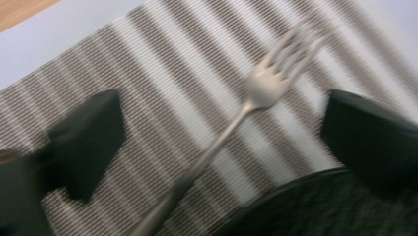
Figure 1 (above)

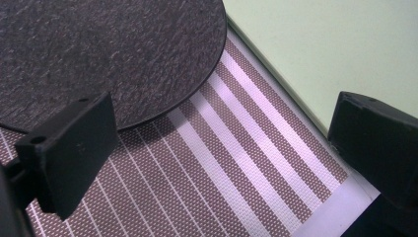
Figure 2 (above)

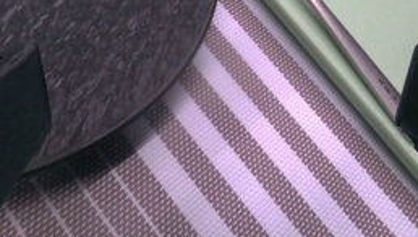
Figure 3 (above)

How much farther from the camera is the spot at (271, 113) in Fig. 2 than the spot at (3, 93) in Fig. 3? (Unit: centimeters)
11.3cm.
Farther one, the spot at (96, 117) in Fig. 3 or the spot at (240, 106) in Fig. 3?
The spot at (240, 106) in Fig. 3.
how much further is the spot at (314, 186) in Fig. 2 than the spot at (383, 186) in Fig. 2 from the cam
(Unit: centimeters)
9.0cm.
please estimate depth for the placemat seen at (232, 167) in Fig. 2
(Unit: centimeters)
15.9cm.
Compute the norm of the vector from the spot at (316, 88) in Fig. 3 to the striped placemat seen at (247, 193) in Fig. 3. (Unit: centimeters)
6.5cm.
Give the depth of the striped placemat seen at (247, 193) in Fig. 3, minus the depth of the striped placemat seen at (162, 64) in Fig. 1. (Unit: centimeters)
3.0cm.
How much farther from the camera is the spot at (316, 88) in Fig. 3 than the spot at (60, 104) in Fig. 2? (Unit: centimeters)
3.0cm.
